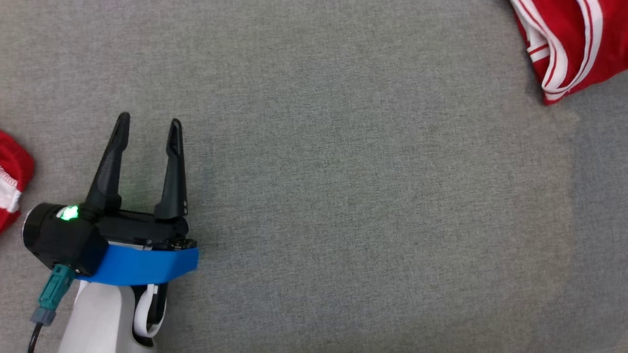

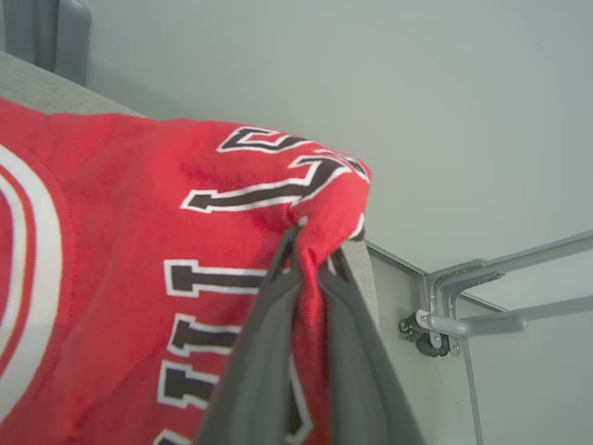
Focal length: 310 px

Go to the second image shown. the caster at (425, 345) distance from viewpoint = 32.7 in
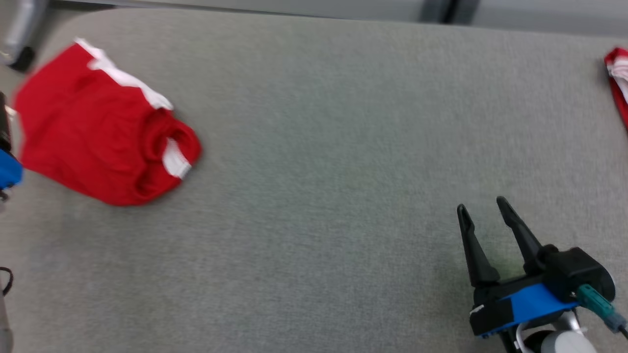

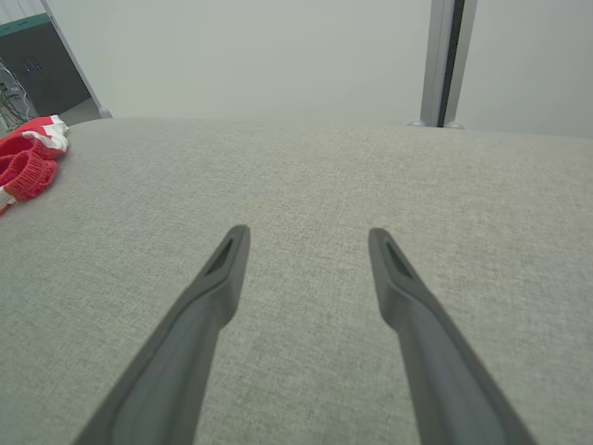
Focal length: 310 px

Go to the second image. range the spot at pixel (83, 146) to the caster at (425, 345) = 35.8 in
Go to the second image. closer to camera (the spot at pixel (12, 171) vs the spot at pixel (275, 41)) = The spot at pixel (12, 171)
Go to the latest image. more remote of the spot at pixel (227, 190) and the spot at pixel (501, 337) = The spot at pixel (227, 190)
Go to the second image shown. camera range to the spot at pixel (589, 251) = 25.3 in
